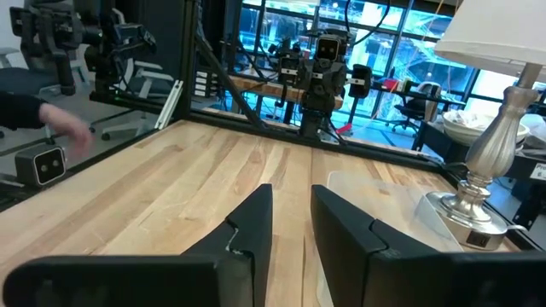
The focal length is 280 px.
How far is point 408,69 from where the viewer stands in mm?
4542

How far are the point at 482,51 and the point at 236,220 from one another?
407 millimetres

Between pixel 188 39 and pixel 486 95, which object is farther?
pixel 486 95

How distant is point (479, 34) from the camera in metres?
0.350

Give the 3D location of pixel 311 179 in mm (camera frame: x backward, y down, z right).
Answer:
(-565, 55, 82)

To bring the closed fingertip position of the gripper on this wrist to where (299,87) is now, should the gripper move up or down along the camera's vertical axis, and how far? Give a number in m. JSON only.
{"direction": "up", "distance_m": 0.154}

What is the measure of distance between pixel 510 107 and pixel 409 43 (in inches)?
187.72

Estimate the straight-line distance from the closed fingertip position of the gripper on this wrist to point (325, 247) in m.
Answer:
0.025

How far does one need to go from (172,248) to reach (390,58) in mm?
4982

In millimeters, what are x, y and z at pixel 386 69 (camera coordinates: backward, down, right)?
(-4586, -1376, 1900)

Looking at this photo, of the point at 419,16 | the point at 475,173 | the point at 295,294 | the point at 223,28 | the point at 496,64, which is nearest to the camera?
the point at 295,294

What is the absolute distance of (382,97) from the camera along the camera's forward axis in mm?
4471

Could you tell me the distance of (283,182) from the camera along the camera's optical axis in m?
0.535

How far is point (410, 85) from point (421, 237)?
4.572 metres

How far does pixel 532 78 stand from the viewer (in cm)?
38.0

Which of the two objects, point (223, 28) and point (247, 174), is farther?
point (223, 28)

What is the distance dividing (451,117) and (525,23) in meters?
1.126

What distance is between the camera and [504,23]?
32.9cm

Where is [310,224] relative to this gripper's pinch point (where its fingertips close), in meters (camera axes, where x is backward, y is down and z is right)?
(-0.307, 0.090, 0.047)

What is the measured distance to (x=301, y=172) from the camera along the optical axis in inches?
23.18

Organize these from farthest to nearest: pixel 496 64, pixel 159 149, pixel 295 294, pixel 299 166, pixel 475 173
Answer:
1. pixel 299 166
2. pixel 159 149
3. pixel 475 173
4. pixel 496 64
5. pixel 295 294

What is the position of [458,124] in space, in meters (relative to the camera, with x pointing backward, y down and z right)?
(-1.214, -0.125, 0.825)

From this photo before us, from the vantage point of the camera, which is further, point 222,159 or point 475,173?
point 222,159

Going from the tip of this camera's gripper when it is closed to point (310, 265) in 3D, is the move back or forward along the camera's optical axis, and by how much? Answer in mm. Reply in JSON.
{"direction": "forward", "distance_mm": 228}

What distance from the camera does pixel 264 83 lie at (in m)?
1.758

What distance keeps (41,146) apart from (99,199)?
4.13 inches

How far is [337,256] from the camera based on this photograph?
3.07 inches
